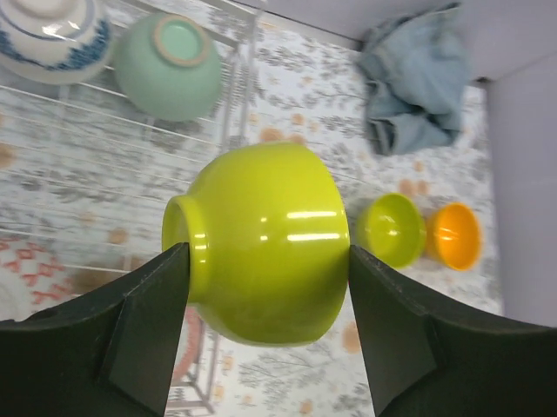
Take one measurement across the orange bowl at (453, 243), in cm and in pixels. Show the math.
Actual span ≈ 10.7 cm
Edges: (453, 203), (453, 268)
Span in pixels = 268 − 203 = 65 px
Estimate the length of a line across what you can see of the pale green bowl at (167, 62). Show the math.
Actual span ≈ 10.9 cm
Edges: (114, 67), (220, 67)
Span in pixels = 220 − 114 = 106 px
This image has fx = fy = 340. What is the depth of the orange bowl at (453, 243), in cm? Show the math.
Distance from the camera = focal length × actual span / span in pixels = 340 × 10.7 / 65 = 56.0 cm
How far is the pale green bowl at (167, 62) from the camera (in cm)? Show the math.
Distance from the camera = focal length × actual span / span in pixels = 340 × 10.9 / 106 = 35.0 cm
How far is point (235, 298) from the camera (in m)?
0.143
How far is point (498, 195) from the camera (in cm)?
71.2
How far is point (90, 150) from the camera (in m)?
0.381
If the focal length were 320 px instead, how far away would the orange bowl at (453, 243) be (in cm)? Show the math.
Distance from the camera = focal length × actual span / span in pixels = 320 × 10.7 / 65 = 52.7 cm
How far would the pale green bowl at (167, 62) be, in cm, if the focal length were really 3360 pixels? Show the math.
Distance from the camera = focal length × actual span / span in pixels = 3360 × 10.9 / 106 = 345.5 cm
